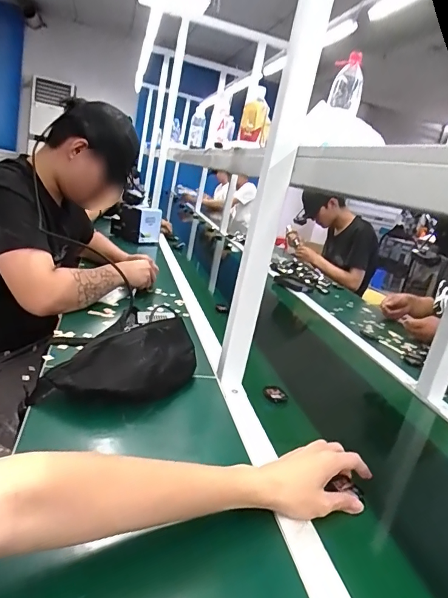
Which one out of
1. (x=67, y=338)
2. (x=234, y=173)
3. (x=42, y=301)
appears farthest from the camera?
(x=234, y=173)

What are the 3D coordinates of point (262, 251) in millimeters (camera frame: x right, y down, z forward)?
(67, -83, 749)

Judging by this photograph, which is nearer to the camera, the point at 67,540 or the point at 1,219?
the point at 67,540

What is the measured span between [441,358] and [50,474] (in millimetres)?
789

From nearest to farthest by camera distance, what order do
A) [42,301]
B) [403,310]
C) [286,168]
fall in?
[286,168] → [42,301] → [403,310]

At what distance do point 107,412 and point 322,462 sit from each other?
1.016 ft

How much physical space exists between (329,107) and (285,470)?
977mm

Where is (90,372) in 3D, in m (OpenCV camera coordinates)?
(-0.197, 0.108, 0.640)

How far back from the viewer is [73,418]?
0.616 metres

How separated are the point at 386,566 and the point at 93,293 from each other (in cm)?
112.2

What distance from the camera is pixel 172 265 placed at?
6.840 ft

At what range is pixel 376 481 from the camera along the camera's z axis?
3.181 feet

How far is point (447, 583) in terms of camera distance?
1177mm

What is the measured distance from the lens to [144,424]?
24.80 inches

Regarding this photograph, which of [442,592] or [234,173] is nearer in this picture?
[442,592]

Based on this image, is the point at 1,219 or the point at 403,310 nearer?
the point at 1,219

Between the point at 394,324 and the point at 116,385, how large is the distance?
3.579 feet

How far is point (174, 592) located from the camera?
1.290 feet

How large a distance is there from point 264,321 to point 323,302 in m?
1.030

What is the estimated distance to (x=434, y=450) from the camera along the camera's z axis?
1252mm

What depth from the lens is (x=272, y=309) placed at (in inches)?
100.31

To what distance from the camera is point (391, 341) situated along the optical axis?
49.76 inches

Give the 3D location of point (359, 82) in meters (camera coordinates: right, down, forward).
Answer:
(0.366, -0.584, 1.165)
